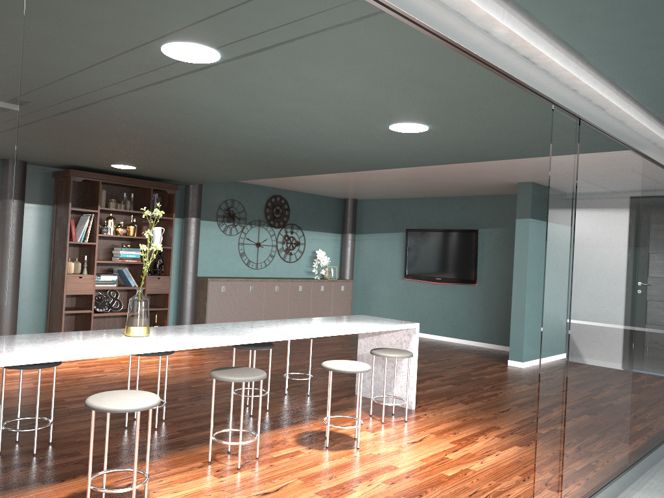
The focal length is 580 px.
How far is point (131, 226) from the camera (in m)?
6.822
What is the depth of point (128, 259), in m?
6.897
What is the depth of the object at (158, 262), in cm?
718.5
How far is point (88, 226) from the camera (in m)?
6.482
